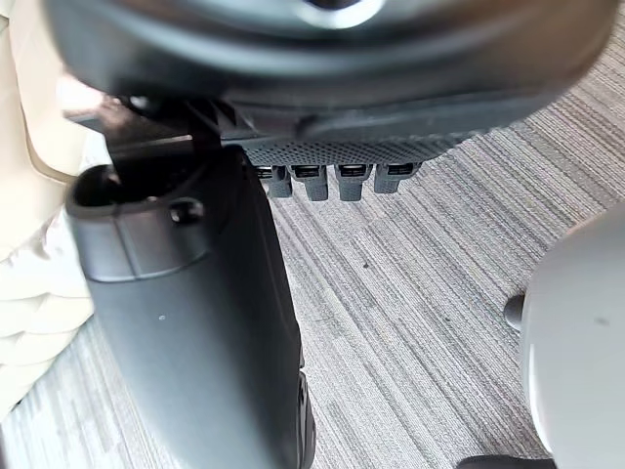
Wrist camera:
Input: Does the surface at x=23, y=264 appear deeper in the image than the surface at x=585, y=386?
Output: yes
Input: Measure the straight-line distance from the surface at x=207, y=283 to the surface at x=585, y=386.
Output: 136 millimetres
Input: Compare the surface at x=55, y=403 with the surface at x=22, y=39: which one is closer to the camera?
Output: the surface at x=22, y=39
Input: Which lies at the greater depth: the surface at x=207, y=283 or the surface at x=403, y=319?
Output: the surface at x=403, y=319
